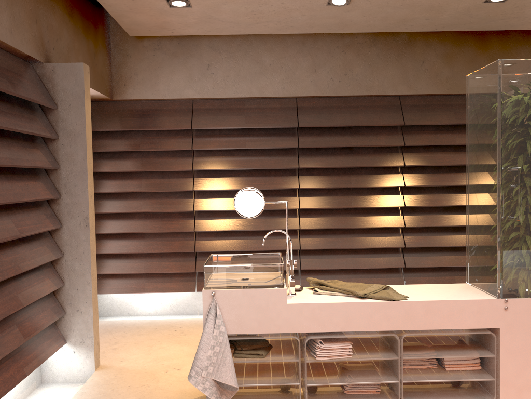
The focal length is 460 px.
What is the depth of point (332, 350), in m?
2.399
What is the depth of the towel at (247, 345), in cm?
252.0
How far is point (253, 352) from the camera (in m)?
2.458
